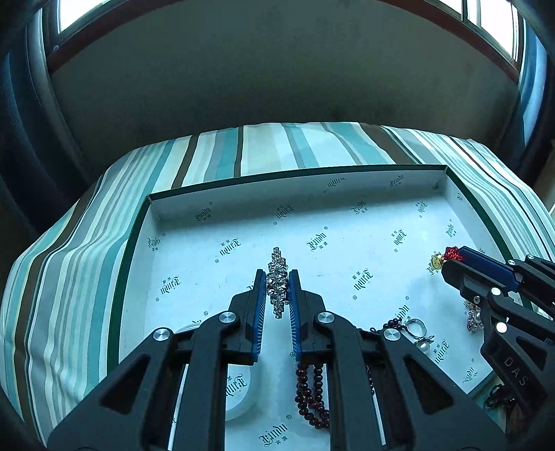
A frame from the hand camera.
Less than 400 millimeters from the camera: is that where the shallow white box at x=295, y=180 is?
yes
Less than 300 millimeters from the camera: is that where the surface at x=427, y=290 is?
yes
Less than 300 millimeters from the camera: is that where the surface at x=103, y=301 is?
yes
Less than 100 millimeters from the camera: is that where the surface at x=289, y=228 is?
no
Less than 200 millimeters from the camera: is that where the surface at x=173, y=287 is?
yes
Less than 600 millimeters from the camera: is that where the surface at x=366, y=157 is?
yes
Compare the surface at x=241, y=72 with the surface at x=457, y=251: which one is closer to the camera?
the surface at x=457, y=251
